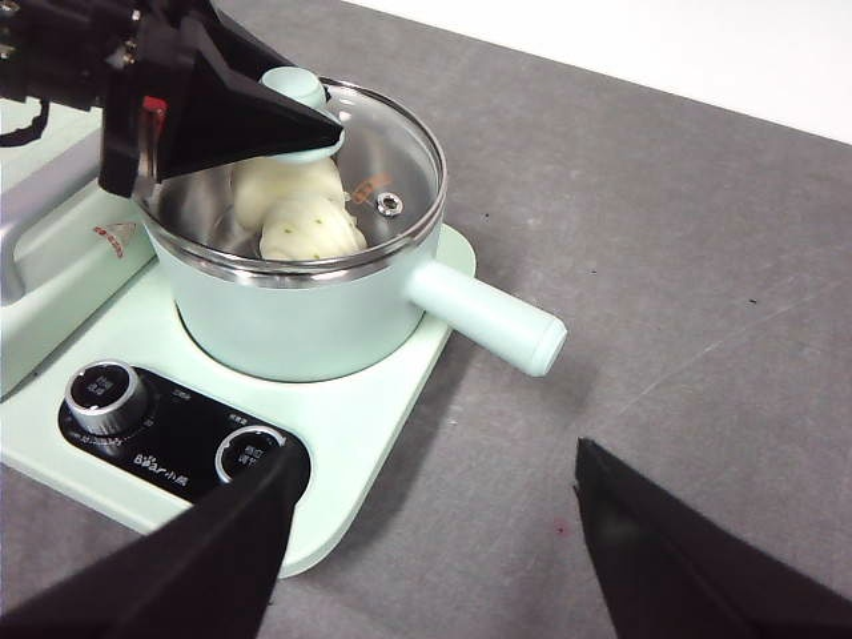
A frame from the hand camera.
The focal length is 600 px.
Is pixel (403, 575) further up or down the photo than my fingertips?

Down.

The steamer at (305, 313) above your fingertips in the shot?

Yes.

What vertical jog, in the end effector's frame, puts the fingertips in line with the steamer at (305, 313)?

Down 3.0 centimeters.

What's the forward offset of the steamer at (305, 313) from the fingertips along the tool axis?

~16.6 centimeters.

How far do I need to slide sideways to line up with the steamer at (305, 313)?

Left 6.4 centimeters.

